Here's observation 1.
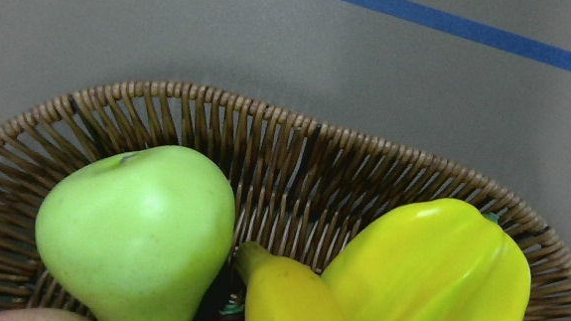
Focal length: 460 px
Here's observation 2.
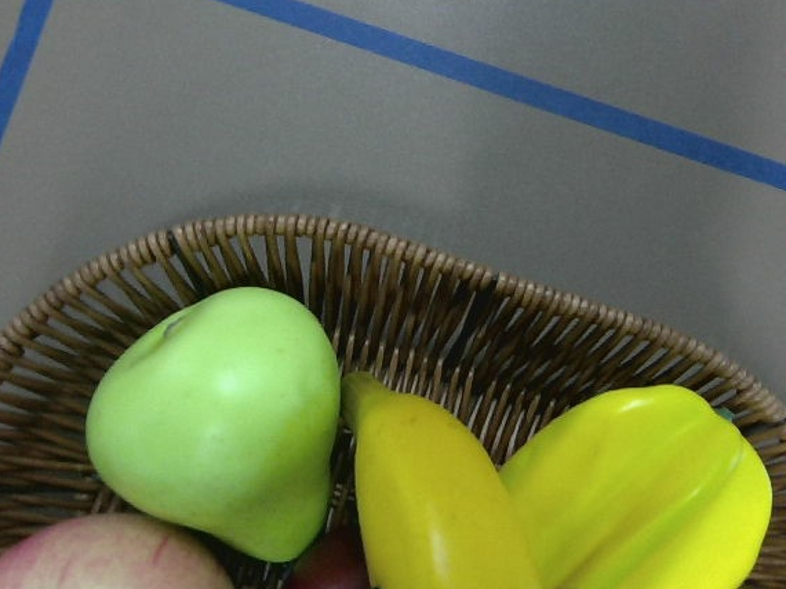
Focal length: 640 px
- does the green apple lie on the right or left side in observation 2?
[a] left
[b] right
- [a]
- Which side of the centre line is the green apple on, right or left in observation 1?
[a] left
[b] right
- [a]
